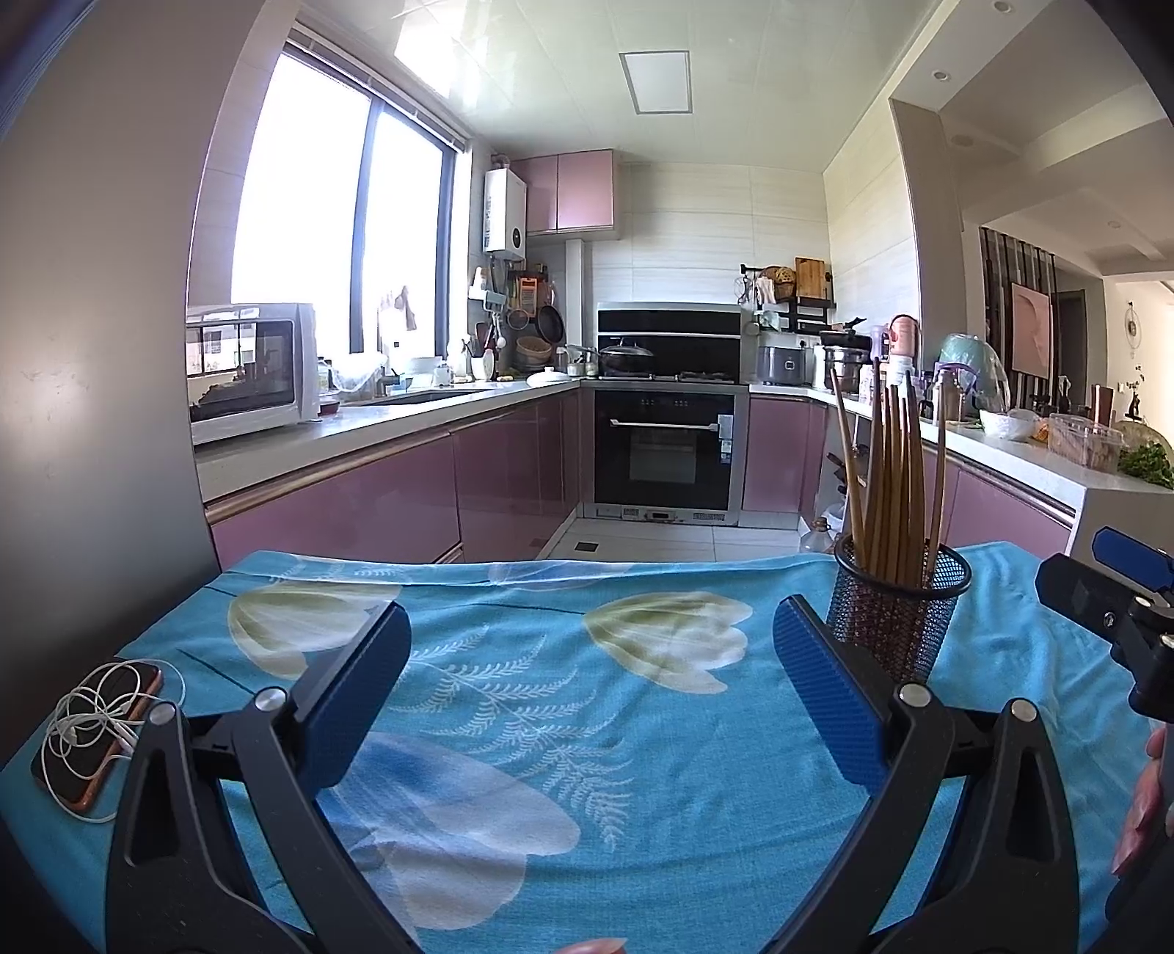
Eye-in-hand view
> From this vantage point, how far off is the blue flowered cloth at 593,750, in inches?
about 8.2 inches
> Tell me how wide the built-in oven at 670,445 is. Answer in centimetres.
about 83.3 centimetres
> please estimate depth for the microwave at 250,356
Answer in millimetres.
about 636 millimetres
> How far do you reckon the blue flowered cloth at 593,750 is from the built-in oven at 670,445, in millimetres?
about 2248 millimetres
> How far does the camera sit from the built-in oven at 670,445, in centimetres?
about 239.5 centimetres
